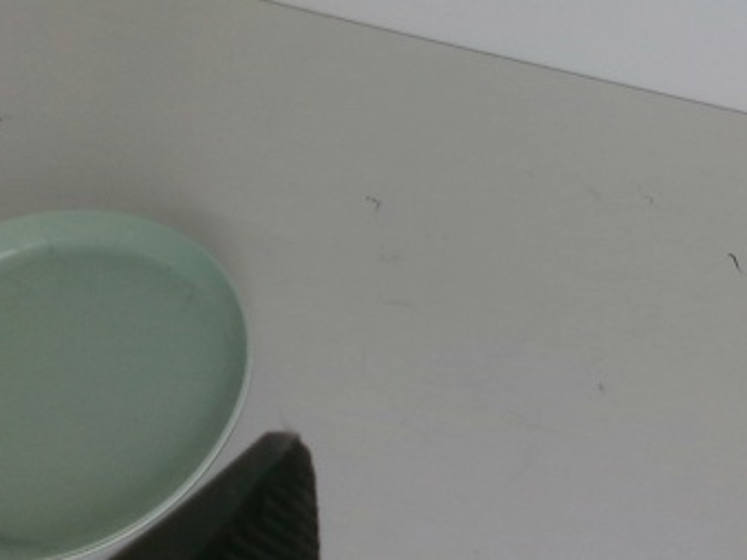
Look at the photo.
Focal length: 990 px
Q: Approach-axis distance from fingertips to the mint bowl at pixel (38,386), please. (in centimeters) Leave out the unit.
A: 33.3
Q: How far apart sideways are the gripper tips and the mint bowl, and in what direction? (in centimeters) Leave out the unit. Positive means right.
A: -24.2
